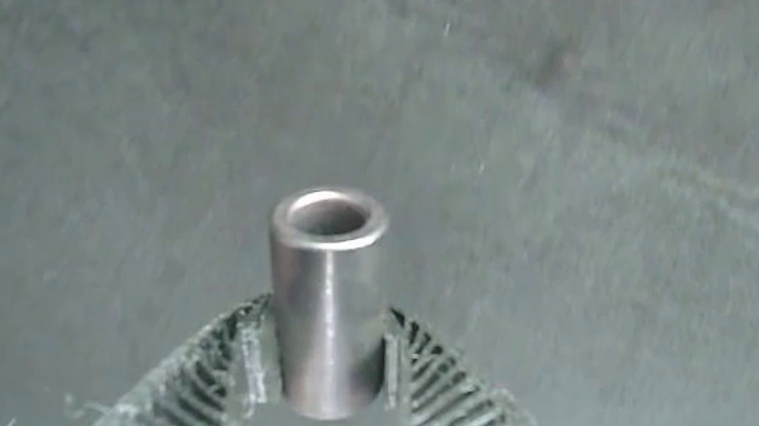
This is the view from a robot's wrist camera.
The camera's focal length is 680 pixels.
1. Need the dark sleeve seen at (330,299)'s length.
About 4.2 centimeters.
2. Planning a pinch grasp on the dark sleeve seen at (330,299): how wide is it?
About 1.9 centimeters.
